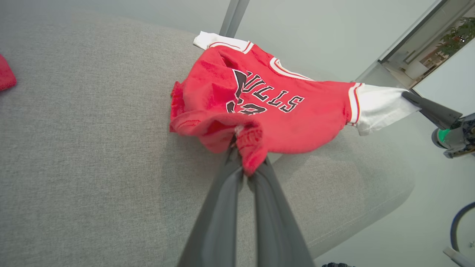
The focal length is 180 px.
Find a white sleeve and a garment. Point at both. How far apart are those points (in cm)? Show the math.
White sleeve: at (383, 106), depth ≈ 28.9 cm
Garment: at (269, 100), depth ≈ 31.8 cm
Difference across the image ≈ 18.2 cm
Depth difference = 31.8 − 28.9 = 2.9 cm
Total distance = √(difference across the image² + depth difference²) = √(18.2² + 2.9²) = 18.4 cm
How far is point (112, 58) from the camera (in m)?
0.27
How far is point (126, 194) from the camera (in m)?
0.18
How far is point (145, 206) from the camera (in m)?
0.18
